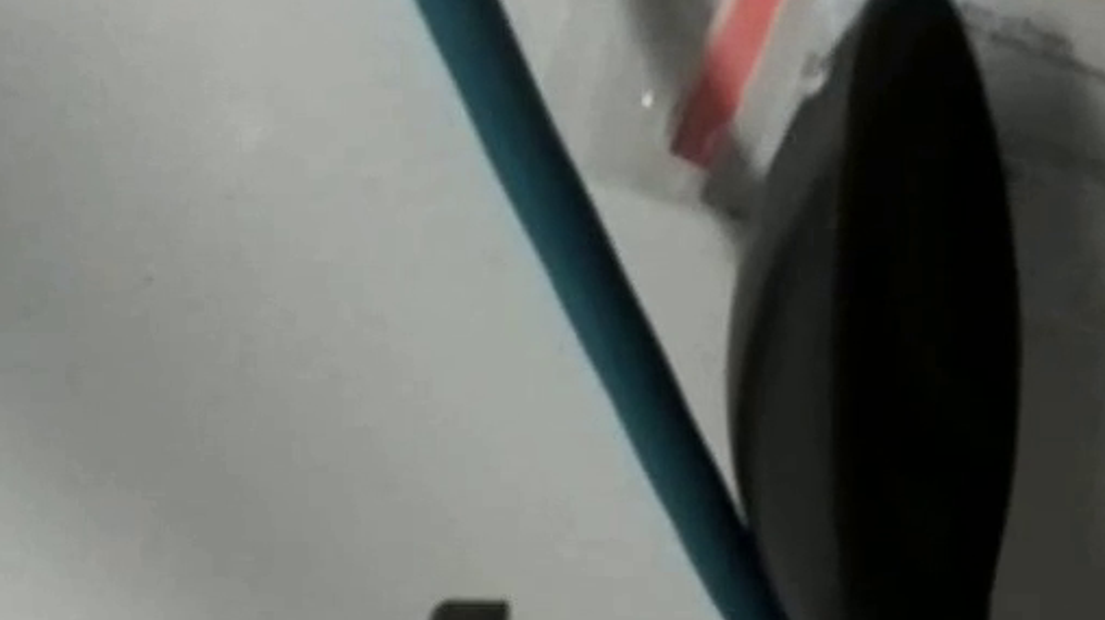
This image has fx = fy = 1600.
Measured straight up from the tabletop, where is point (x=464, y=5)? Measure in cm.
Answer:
3.2
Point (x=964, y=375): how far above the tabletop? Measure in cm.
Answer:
3.4
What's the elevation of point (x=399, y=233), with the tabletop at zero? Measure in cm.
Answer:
0.0
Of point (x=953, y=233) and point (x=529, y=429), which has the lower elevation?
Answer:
point (x=529, y=429)
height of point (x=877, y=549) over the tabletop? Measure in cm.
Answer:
3.9
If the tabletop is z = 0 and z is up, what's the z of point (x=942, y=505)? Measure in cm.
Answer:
3.5
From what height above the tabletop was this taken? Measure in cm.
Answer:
20.7
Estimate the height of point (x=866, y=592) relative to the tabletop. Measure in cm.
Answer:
4.0
